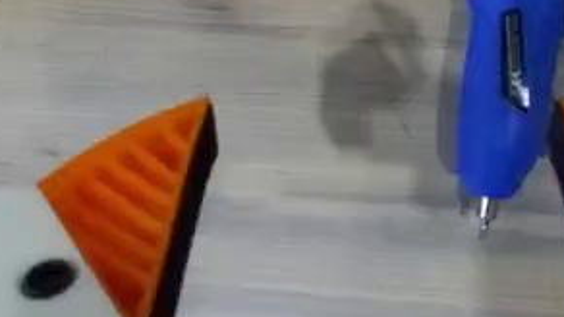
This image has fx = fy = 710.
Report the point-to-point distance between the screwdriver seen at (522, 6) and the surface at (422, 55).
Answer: Roughly 6.9 cm in a straight line.
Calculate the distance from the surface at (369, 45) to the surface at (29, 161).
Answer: ~20.8 cm
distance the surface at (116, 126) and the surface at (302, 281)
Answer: Looks like 13.7 cm.
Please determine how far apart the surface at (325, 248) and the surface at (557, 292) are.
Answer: 13.3 cm
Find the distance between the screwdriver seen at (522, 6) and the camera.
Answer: I'd say 32.0 cm.
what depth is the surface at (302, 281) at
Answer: About 41.7 cm.
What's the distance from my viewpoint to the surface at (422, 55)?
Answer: Maybe 37.5 cm.
